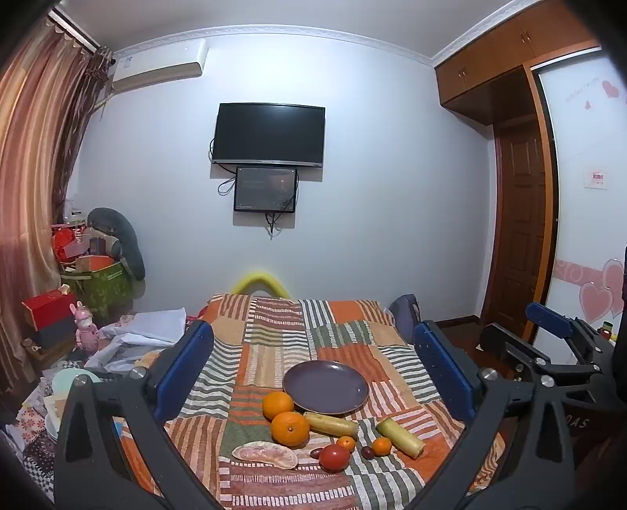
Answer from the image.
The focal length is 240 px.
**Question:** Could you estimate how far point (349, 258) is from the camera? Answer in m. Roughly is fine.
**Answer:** 1.7 m

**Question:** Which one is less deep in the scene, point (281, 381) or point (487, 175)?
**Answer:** point (281, 381)

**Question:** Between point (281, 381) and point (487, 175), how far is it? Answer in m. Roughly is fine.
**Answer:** 2.4 m

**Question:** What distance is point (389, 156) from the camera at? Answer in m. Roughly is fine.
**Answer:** 1.6 m

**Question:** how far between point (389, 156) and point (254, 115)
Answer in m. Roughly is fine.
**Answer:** 1.0 m

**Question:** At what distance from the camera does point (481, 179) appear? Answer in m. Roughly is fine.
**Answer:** 1.8 m

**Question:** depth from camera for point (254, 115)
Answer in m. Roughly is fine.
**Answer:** 1.4 m

